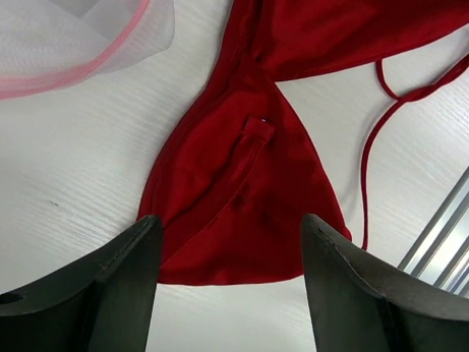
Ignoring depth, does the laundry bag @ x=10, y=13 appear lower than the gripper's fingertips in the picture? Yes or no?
No.

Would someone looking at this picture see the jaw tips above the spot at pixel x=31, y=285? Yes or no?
Yes.

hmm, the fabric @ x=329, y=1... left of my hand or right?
My answer: right.

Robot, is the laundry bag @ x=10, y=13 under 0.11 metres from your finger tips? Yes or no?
No.

